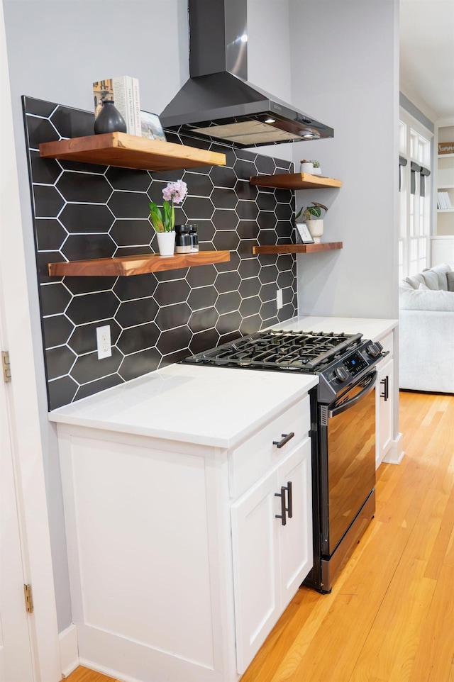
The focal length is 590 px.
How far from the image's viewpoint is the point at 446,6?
4.30 metres

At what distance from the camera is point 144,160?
196 cm

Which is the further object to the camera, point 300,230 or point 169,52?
point 300,230

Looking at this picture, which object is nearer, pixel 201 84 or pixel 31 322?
pixel 31 322

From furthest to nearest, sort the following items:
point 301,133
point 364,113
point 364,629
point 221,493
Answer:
point 364,113 → point 301,133 → point 364,629 → point 221,493

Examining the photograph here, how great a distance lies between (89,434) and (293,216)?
223 centimetres

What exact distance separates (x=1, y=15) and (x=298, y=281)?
7.86 feet

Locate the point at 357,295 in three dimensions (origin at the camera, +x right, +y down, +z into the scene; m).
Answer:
(0.78, -0.27, 3.51)

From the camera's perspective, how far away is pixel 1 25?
5.19 ft

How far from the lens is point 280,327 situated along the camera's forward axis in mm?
3287

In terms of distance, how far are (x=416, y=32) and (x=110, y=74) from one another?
385 centimetres

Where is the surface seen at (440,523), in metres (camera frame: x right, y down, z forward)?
(1.02, 0.87, 2.79)

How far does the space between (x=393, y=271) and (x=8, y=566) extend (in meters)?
2.55

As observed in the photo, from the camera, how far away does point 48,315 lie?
182 centimetres

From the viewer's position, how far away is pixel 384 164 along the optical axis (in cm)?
331

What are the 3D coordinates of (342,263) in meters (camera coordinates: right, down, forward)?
(0.69, -0.47, 3.52)

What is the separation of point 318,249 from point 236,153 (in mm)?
708

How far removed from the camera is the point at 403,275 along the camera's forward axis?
6984 millimetres

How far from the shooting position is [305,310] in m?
3.69

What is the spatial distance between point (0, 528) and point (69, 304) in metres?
0.72

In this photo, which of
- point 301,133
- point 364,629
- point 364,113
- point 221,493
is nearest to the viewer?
point 221,493

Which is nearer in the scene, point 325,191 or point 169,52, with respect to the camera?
point 169,52

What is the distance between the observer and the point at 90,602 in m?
1.91
